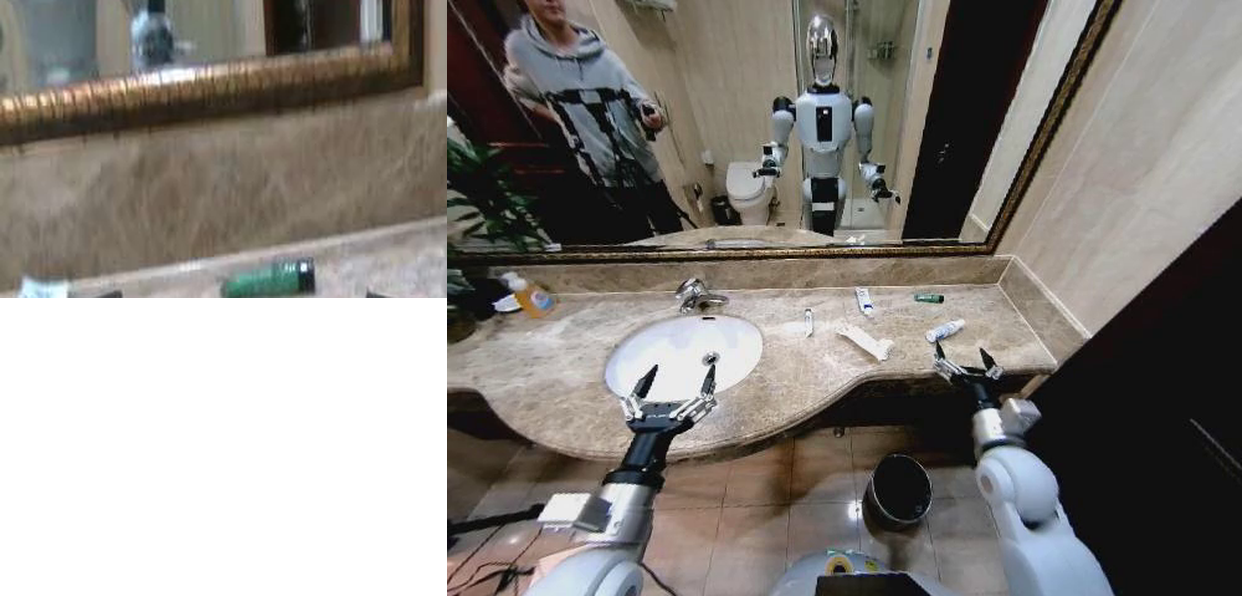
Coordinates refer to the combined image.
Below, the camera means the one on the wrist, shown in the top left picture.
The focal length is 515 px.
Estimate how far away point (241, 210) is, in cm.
62.9
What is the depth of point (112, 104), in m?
0.577
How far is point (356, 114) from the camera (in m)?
0.629
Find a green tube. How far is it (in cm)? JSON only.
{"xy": [268, 281], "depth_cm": 54.6}
